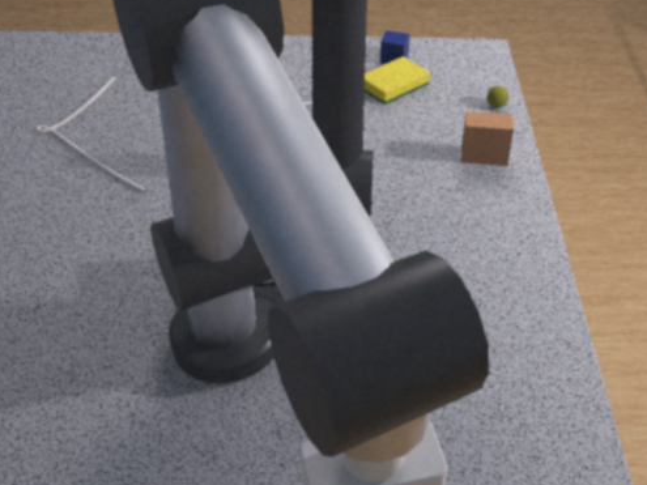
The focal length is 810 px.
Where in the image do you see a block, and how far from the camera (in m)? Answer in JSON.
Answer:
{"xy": [394, 46], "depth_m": 1.503}

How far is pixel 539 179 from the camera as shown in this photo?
4.153ft

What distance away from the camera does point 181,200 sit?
2.657 feet

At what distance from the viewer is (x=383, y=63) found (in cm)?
153.4

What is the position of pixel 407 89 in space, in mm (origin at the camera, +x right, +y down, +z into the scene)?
(151, -276, 1446)

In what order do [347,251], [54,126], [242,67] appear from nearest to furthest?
[347,251]
[242,67]
[54,126]

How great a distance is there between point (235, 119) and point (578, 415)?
0.584m

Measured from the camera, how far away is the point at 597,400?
950 mm

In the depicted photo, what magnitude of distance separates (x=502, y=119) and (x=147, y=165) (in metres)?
0.570

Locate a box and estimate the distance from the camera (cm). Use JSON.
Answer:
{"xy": [486, 139], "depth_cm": 126.3}

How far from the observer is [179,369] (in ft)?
3.284

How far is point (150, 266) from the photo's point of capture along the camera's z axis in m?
1.136

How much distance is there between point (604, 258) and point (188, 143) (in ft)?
5.854

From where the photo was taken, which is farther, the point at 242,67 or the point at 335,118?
the point at 335,118

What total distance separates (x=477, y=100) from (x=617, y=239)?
1.081 metres

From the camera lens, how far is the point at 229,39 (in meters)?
0.611

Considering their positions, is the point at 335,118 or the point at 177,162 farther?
the point at 335,118

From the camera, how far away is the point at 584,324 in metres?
1.038

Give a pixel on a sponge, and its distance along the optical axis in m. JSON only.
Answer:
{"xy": [395, 80], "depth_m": 1.442}

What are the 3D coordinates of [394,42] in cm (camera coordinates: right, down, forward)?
(13.2, -37.5, 150.3)
